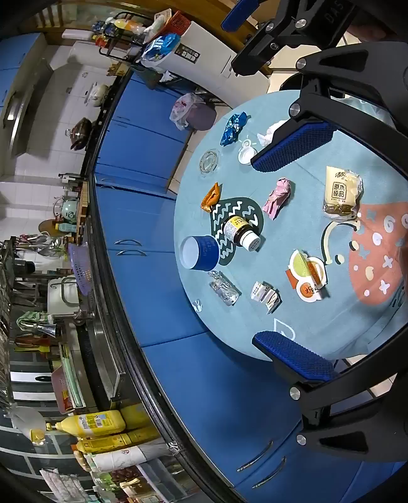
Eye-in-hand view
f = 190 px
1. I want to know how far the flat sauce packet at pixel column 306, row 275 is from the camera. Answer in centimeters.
Roughly 23.4 centimeters
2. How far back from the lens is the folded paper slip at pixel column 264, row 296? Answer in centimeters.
Roughly 30.2 centimeters
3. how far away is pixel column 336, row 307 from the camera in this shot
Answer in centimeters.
Roughly 22.0 centimeters
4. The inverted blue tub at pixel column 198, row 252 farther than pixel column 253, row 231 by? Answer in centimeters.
Roughly 5.9 centimeters
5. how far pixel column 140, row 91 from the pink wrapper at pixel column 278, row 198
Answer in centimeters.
Roughly 152.6 centimeters
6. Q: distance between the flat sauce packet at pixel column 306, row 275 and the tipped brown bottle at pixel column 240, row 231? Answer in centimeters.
Roughly 13.4 centimeters
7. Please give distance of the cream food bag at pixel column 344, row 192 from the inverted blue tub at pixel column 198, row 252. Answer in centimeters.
Roughly 28.2 centimeters
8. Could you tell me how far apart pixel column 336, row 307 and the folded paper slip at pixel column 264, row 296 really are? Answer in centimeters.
Roughly 12.1 centimeters
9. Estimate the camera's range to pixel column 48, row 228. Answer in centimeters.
Roughly 127.9 centimeters
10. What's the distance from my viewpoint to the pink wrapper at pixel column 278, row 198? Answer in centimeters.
Roughly 27.8 centimeters
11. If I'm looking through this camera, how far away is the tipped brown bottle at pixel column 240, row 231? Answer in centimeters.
Roughly 32.2 centimeters
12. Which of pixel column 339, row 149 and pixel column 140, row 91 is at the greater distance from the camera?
Pixel column 140, row 91
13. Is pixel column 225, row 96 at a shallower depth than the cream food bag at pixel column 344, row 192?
No
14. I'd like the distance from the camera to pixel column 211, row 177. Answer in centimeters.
Roughly 44.1 centimeters
